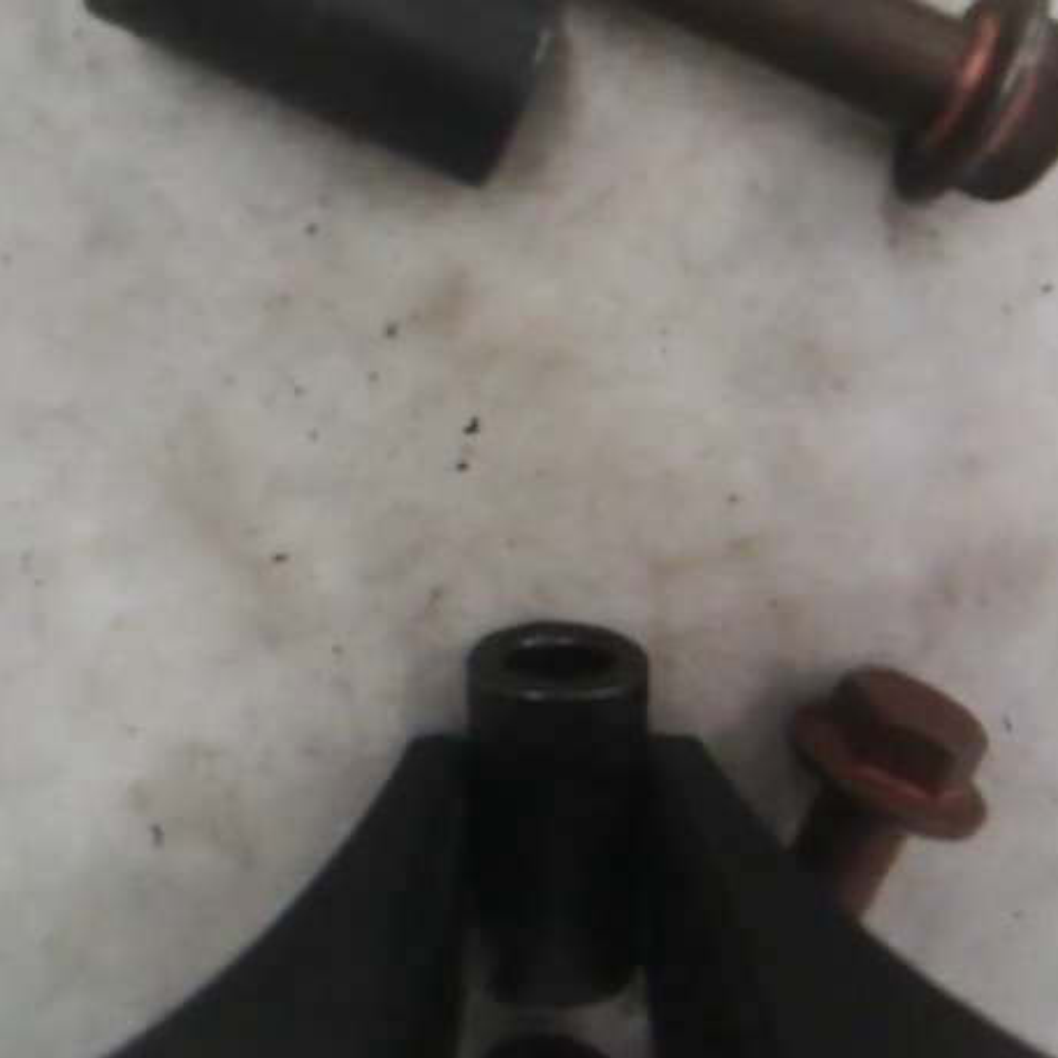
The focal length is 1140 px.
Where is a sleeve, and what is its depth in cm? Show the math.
Pixel: (555, 871)
Edge pixels: (553, 1003), (559, 623)
Apparent span = sqrt((559 - 553)^2 + (1003 - 623)^2) = 380 px
True span: about 3.6 cm
Depth = focal length * true span / apparent span = 1140 * 3.6 / 380 = 10.8 cm
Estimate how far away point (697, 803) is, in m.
0.101
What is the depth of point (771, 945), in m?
0.079
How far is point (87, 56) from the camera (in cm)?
9.7
